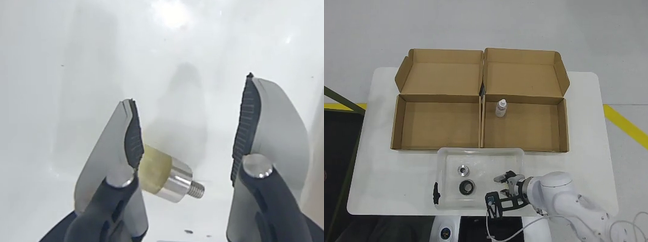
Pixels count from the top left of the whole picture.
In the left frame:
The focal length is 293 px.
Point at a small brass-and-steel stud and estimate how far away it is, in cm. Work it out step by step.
Pixel: (166, 178)
Opposite edges: (162, 197), (177, 159)
Apparent span = √((177 − 162)² + (197 − 159)²) = 41 px
Real span ≈ 2.4 cm
Depth = focal length × real span ÷ apparent span = 293 × 2.4 ÷ 41 = 17.2 cm
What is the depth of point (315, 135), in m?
0.21
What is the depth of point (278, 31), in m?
0.18
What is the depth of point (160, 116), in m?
0.18
